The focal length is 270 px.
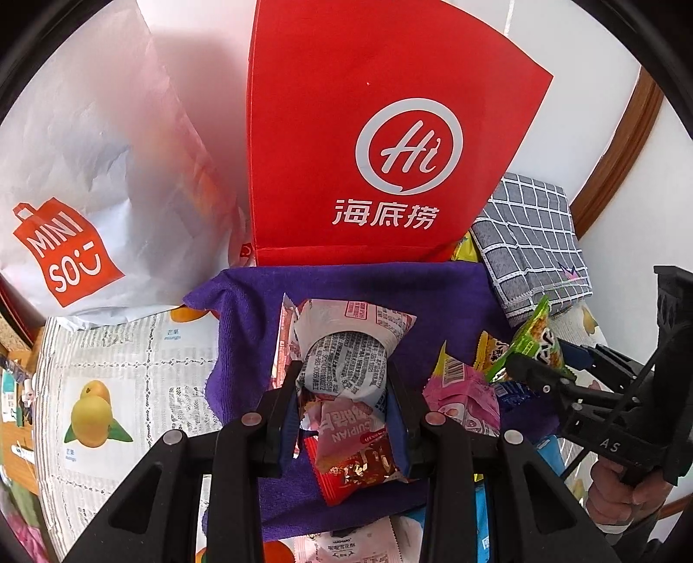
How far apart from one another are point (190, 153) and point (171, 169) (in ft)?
0.11

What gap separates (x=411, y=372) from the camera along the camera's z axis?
0.23 metres

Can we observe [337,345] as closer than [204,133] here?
Yes

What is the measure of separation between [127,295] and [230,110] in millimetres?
192

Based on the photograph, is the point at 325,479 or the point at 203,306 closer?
the point at 325,479

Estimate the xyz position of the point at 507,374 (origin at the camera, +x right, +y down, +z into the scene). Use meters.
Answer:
(0.117, 0.052, 0.157)

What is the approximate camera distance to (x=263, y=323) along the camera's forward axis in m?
0.23

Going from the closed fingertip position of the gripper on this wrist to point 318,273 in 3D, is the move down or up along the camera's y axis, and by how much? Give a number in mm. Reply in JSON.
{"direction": "up", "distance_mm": 59}

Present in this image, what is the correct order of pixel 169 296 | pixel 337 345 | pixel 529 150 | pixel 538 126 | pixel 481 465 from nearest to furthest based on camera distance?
pixel 481 465, pixel 337 345, pixel 169 296, pixel 538 126, pixel 529 150

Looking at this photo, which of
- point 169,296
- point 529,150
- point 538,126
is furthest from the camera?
point 529,150

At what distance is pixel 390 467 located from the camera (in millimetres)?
162

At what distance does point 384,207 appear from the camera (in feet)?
0.69

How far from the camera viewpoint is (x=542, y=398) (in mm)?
222

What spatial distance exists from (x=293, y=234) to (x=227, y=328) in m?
0.09

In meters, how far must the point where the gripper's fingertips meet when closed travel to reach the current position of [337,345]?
0.03

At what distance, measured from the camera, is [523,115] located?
0.14 m

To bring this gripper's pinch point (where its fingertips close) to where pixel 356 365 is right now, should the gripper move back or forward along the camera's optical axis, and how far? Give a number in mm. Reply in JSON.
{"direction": "back", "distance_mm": 29}

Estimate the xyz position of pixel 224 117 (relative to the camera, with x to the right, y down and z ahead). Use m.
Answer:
(-0.114, -0.179, 0.194)

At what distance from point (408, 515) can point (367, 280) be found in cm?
20.8

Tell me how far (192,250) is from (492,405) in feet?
0.85

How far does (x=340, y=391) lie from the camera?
94mm

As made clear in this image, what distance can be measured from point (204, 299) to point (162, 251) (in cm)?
5.7

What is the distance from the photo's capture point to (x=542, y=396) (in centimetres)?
22.4

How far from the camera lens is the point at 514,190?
334mm

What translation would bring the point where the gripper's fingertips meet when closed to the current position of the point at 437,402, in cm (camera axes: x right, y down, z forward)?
(6.2, 3.1, 2.7)

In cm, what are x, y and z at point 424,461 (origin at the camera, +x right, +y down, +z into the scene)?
(2.4, 4.6, 6.4)

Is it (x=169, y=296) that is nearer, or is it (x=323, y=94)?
(x=323, y=94)
